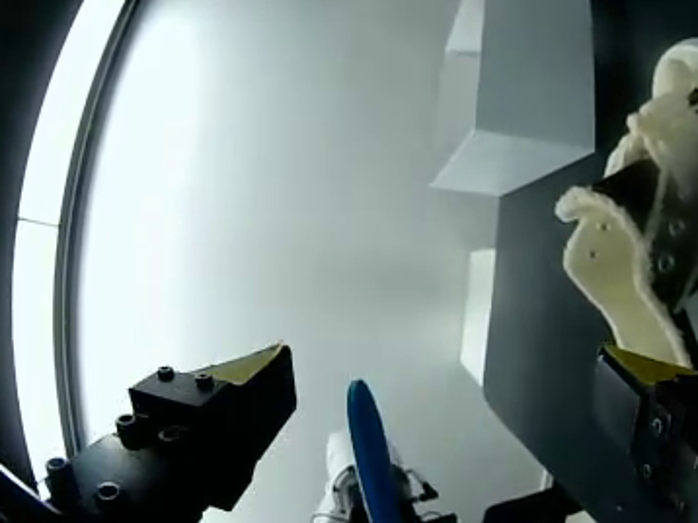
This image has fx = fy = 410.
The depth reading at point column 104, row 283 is 6 feet.
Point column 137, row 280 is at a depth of 6 feet.
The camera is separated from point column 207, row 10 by 6 feet.
